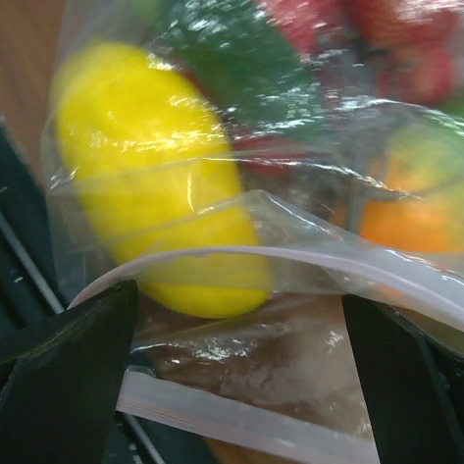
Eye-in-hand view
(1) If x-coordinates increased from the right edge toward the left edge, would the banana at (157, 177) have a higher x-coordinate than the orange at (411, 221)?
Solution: Yes.
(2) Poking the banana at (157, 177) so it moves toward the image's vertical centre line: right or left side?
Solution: Left.
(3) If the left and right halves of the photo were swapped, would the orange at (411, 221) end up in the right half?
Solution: No.
